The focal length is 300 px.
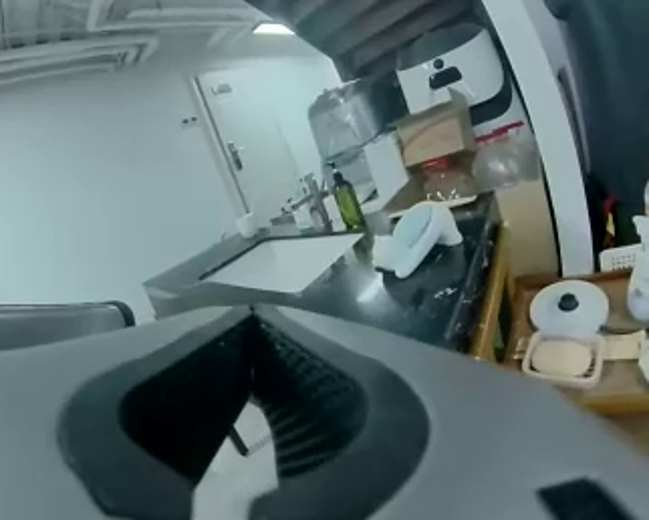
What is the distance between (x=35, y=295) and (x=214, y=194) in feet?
6.367

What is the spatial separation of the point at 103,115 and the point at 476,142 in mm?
2949

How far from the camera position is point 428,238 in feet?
1.729

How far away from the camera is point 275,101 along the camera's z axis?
3.500 metres

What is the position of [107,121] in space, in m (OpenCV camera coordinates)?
(-2.000, -1.173, 2.153)

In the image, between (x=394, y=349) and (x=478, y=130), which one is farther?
(x=478, y=130)

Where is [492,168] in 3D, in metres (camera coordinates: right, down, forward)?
(0.680, -0.322, 1.142)

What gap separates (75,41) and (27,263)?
1.932 m

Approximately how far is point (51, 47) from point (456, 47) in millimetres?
2882

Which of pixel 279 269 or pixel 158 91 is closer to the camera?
pixel 279 269

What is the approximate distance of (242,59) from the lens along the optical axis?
3.141 m

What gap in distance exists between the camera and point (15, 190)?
5.528 ft

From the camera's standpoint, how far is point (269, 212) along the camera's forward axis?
11.482 ft

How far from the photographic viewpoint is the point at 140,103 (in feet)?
7.697

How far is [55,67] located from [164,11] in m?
1.153

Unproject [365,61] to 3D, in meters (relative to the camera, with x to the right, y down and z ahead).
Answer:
(0.468, -1.827, 2.496)

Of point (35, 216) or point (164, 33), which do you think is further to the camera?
point (164, 33)

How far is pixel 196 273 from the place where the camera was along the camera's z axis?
0.938 metres

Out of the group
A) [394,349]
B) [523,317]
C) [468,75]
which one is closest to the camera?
[394,349]

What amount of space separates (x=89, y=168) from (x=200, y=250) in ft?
4.378

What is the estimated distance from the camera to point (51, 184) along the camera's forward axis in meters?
1.894

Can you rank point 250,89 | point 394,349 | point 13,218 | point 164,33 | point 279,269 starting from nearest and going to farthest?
point 394,349
point 279,269
point 13,218
point 164,33
point 250,89

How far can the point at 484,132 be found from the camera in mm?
1332
